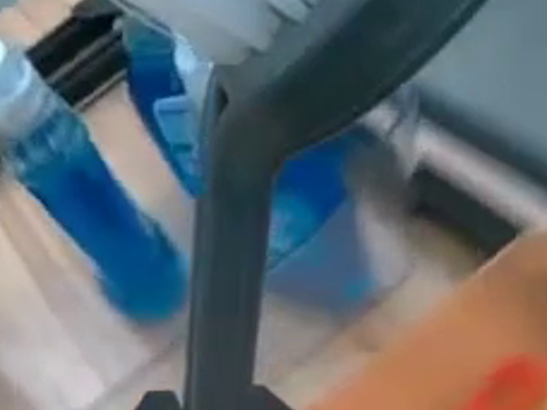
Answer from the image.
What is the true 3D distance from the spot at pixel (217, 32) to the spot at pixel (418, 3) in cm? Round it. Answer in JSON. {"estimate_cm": 2}
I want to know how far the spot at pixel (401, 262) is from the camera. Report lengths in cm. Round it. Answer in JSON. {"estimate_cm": 40}
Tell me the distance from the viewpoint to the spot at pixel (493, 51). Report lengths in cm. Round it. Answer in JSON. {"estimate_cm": 164}
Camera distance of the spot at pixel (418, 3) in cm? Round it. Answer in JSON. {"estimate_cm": 7}
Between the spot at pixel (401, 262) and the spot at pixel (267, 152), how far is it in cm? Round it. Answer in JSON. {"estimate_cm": 32}
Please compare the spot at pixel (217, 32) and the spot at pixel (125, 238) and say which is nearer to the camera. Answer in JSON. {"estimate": "spot at pixel (217, 32)"}
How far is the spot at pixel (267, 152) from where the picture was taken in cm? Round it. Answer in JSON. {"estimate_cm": 8}
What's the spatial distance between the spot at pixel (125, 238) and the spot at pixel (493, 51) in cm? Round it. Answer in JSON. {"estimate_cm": 138}
